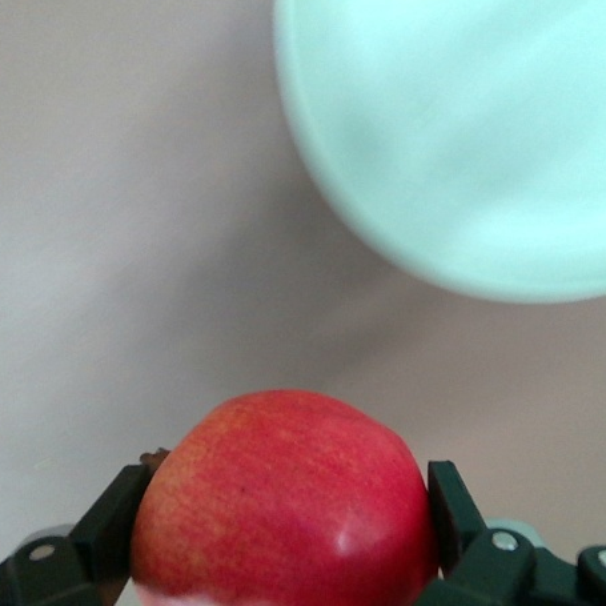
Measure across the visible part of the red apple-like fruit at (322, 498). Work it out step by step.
Physical size ≈ 7.2 cm
Opposite edges: (144, 498), (426, 498)
Size in pixels = 426 - 144 = 282 px
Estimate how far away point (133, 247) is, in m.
0.270
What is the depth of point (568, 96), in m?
0.212
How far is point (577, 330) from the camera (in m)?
0.268
